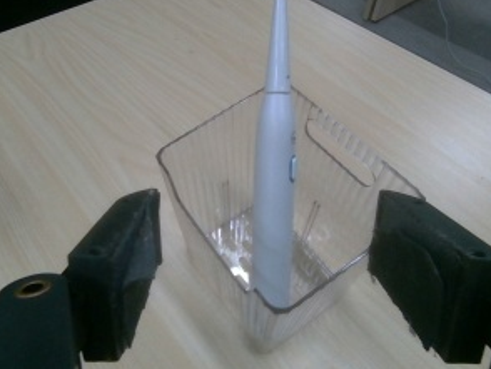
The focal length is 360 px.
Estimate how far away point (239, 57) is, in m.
0.427
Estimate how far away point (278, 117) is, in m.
0.203
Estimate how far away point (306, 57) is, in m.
0.429
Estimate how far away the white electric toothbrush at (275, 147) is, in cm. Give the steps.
Real size ≈ 2.2 cm
Endpoints: (256, 147), (295, 149)
Apparent size = √((295 − 256)² + (149 − 147)²) = 39 px
Depth = focal length × real size / apparent size = 360 × 2.2 / 39 = 20.3 cm
